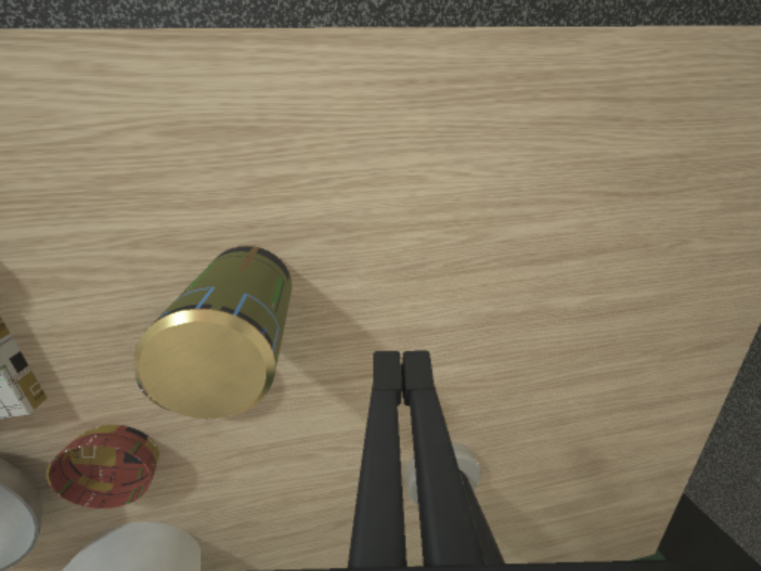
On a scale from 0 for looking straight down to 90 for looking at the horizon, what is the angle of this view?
~24 degrees.
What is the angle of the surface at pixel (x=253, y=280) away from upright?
~0 degrees.
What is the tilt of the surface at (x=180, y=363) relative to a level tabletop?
~0 degrees.
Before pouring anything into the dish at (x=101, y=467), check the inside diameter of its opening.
~0.077 metres.
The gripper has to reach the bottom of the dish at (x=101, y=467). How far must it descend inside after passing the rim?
~0.022 metres.
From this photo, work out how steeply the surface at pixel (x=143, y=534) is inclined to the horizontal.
~73 degrees.
